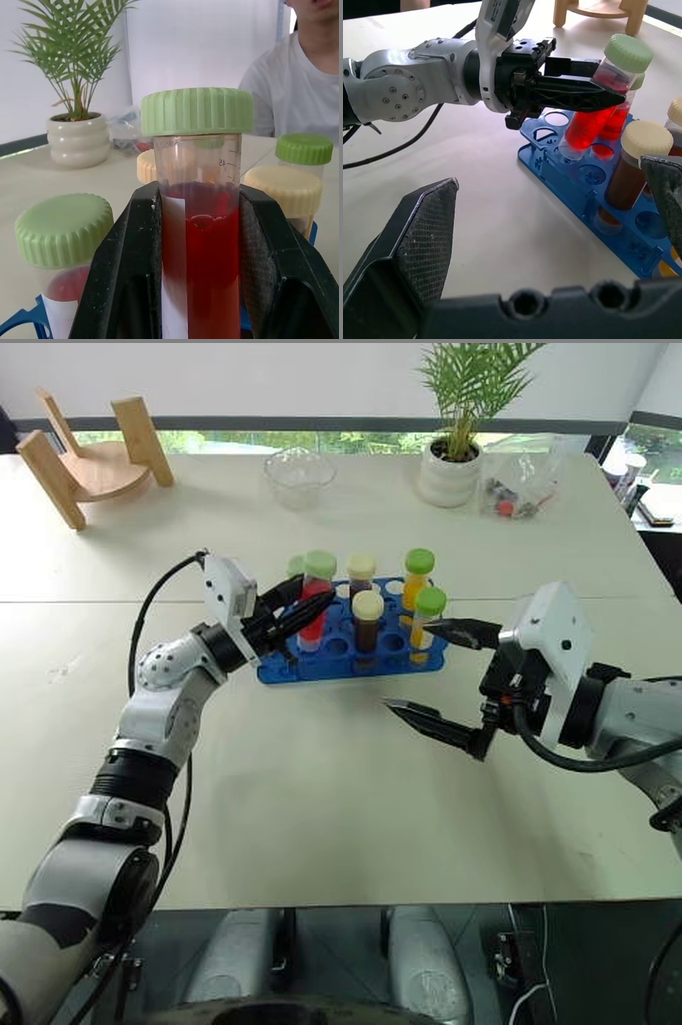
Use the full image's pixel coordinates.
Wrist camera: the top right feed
To grasp the green cap @ <628, 51>, what opening width is needed? Round it. Tell me briefly. The physical width of the green cap @ <628, 51> comes out to 0.03 m.
